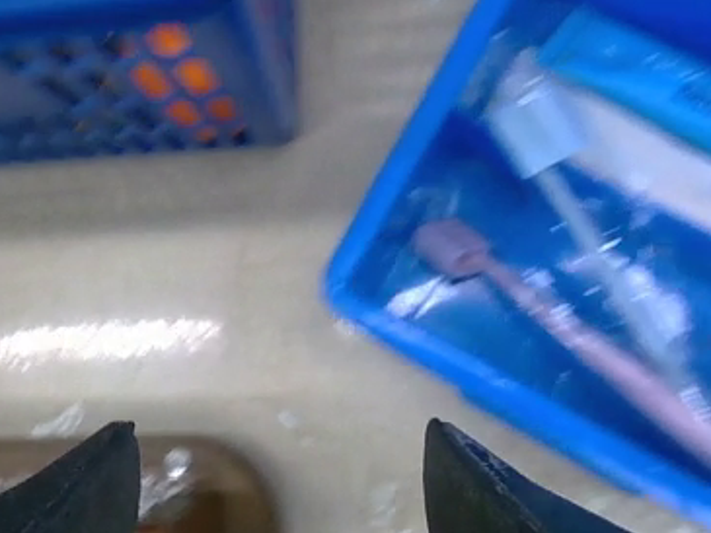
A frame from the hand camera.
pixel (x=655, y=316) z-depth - 11.9 inches
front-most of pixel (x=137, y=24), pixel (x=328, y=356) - pixel (x=137, y=24)
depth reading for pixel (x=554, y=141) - 10.9 inches
